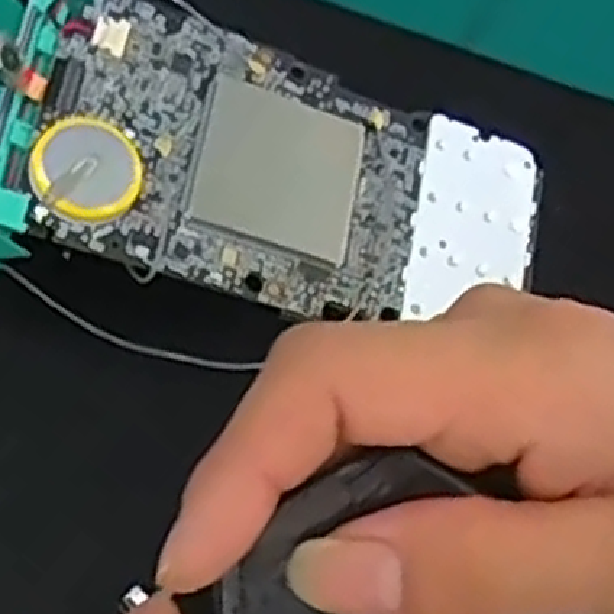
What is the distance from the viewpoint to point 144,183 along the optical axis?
247mm

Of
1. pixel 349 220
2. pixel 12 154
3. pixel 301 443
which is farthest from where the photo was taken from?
pixel 349 220

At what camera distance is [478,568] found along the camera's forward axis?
0.17 m

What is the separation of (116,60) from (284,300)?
6.9cm

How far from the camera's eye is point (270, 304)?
9.90 inches

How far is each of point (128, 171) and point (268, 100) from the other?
0.140 feet

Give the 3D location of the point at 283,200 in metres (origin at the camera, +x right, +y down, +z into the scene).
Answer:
(-0.006, -0.026, 0.259)

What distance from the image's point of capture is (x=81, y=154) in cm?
24.4

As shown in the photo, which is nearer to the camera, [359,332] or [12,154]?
[359,332]

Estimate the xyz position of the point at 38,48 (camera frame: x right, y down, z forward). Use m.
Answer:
(-0.062, -0.059, 0.250)

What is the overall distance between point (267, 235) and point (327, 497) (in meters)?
0.09

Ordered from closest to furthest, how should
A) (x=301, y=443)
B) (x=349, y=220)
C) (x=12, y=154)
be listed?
(x=301, y=443)
(x=12, y=154)
(x=349, y=220)

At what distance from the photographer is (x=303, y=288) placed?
255mm

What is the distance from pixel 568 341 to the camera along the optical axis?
0.17 m

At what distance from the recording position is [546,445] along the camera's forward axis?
16.7 centimetres

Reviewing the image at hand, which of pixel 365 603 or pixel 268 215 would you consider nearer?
pixel 365 603

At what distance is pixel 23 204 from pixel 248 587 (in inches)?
4.16

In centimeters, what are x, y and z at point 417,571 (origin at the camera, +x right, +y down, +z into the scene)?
(1.8, 4.3, 16.9)

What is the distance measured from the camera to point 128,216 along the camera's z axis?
244 mm

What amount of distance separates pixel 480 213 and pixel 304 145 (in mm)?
52

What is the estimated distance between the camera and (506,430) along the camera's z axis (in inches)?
6.55

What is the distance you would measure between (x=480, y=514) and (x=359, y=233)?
10.9 cm

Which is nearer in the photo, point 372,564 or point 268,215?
point 372,564
